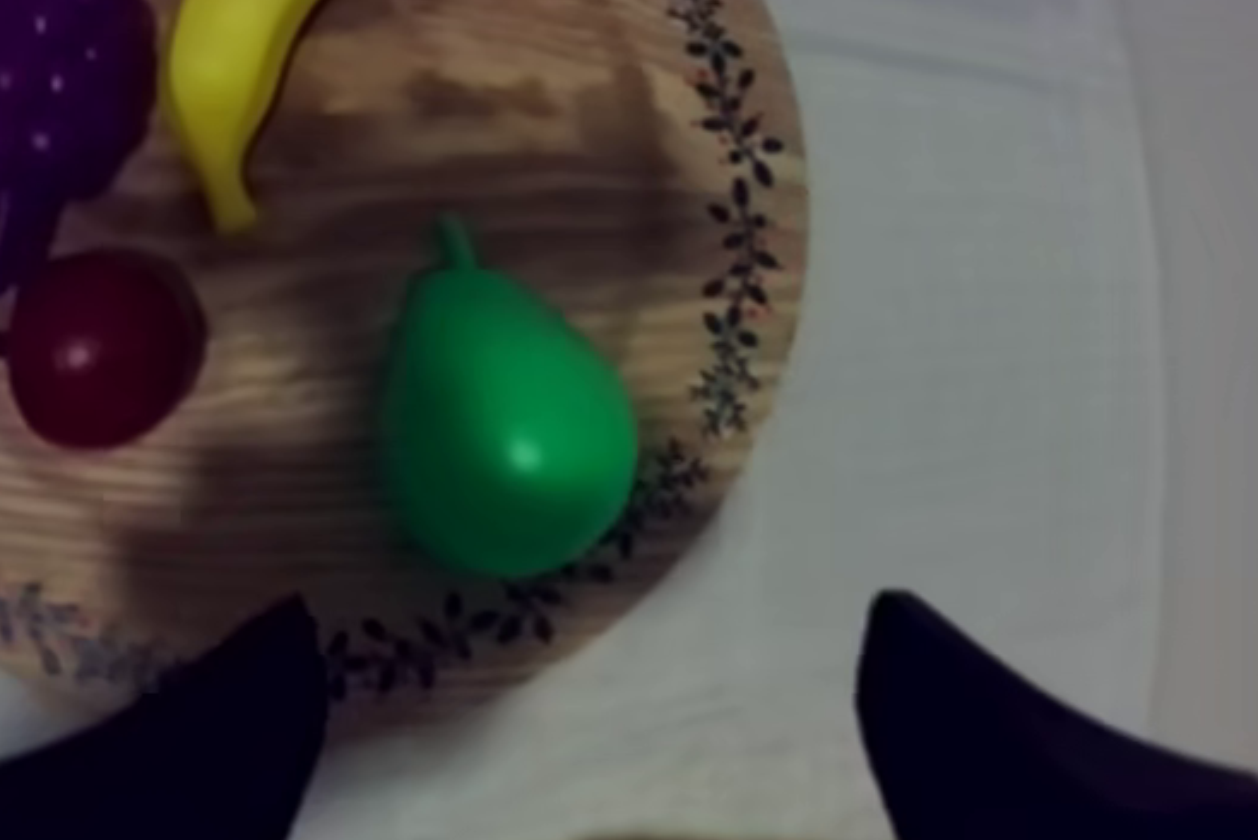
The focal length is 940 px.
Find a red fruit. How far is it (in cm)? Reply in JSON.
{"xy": [97, 347], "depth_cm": 17.6}
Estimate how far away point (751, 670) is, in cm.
29.3
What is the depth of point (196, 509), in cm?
22.2
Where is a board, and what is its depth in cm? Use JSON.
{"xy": [746, 251], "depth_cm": 26.9}
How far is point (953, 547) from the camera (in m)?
0.322
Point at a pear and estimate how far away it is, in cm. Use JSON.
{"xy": [501, 432], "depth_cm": 19.8}
